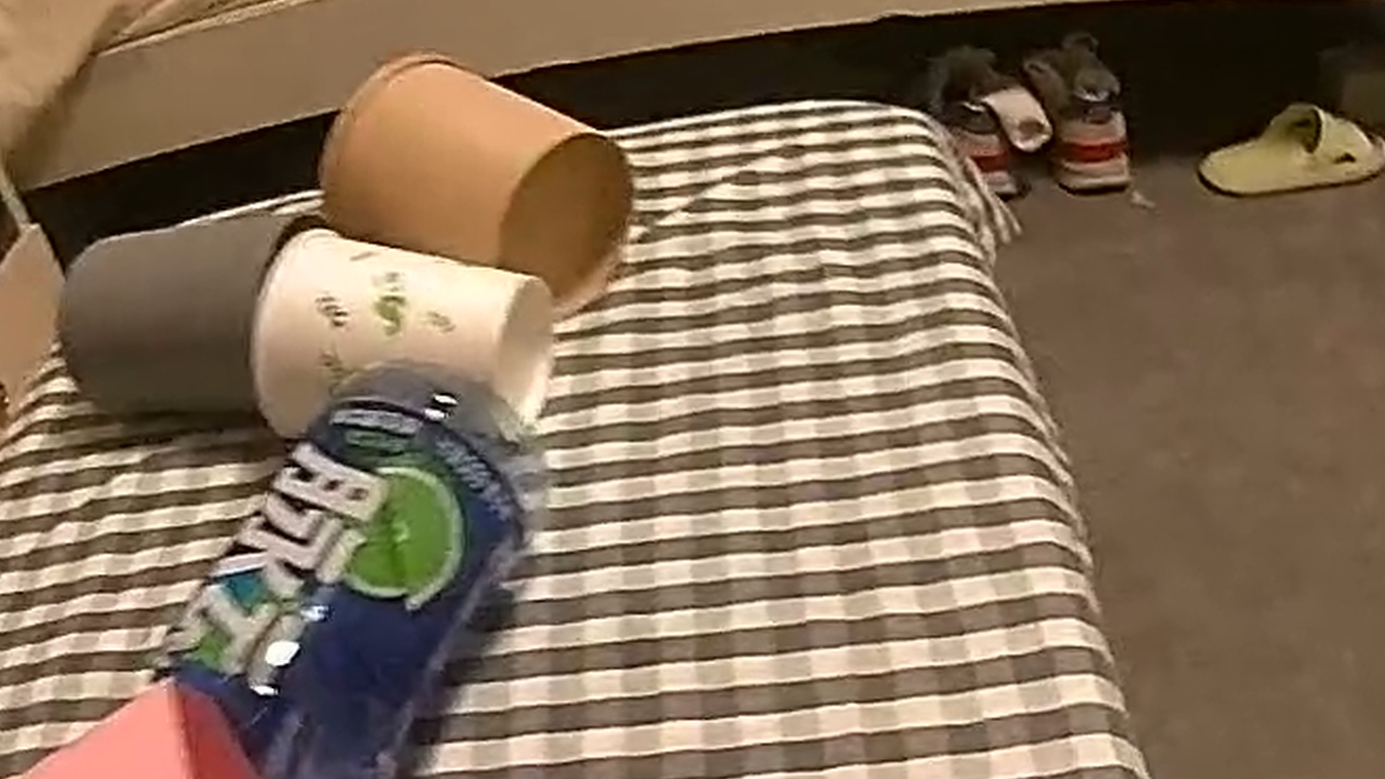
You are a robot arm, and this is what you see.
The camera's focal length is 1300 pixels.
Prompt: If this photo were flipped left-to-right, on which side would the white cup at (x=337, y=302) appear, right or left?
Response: Right

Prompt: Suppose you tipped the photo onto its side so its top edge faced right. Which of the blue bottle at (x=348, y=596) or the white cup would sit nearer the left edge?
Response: The blue bottle

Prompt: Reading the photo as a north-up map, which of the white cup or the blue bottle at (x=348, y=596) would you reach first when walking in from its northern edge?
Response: The white cup

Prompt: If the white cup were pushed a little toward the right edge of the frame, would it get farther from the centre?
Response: No

